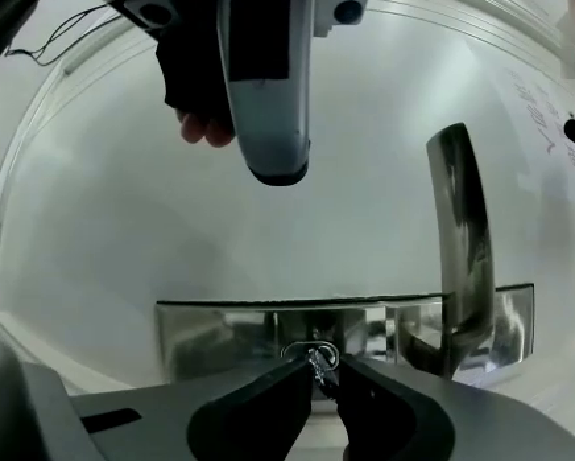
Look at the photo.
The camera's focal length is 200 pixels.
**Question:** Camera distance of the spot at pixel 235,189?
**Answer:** roughly 0.173 m

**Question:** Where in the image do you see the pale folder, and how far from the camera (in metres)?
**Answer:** no pale folder visible

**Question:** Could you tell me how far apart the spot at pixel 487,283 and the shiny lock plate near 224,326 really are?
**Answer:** roughly 0.160 m

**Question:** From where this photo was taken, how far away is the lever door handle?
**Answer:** roughly 0.066 m

